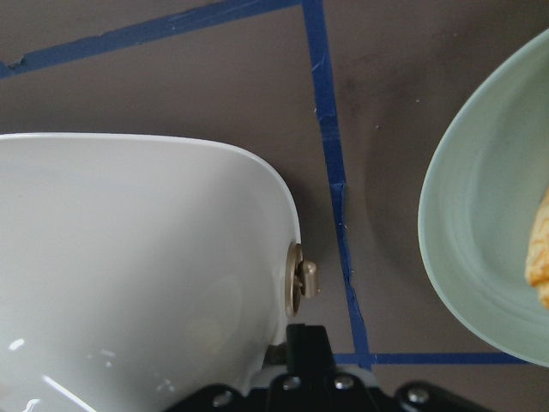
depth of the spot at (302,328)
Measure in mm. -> 152 millimeters
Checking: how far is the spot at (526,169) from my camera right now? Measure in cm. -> 20.3 centimeters
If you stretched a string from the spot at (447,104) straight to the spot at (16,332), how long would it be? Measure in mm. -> 210 millimeters
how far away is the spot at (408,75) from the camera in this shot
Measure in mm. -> 198 millimeters
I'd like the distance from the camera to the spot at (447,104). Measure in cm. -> 20.1 centimeters
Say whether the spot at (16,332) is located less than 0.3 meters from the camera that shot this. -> Yes
